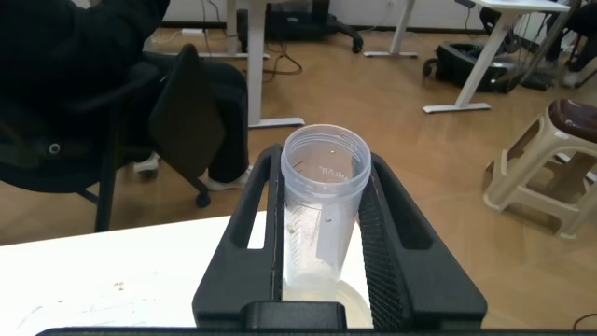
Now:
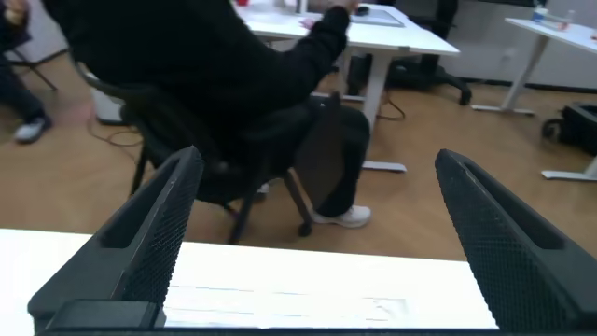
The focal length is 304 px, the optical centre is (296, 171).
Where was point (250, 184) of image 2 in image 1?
[101, 163]
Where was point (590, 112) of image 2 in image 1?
[457, 49]
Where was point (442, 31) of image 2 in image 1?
out of view
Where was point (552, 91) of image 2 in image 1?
[431, 33]
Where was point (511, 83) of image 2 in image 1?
[395, 28]
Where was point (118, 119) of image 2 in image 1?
out of view
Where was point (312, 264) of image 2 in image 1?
[103, 247]
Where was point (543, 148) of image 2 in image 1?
[424, 87]
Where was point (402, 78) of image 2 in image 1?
[295, 30]
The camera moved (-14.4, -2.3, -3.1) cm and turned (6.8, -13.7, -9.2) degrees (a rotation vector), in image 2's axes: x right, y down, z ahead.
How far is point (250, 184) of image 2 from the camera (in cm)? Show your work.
Same point in image 1: (101, 163)
Lens distortion: small
Corrected for the turn = (101, 163) rotated by (-6.8, 13.7, 9.2) degrees = (192, 176)
Shift in x = 192 - 250 = -58 px
Pixels from centre = 192 - 296 = -104 px
Depth = (focal length * move right - pixels from centre * move ahead) / shift = (304 * (-14.4) - (-104) * (-3.1)) / (-58) = (-4377.6 - 322.4) / (-58) = -4700 / (-58) = 81.0 cm
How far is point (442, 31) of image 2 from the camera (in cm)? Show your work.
Same point in image 1: out of view, so can't triangulate
Depth ≈ 255.0 cm
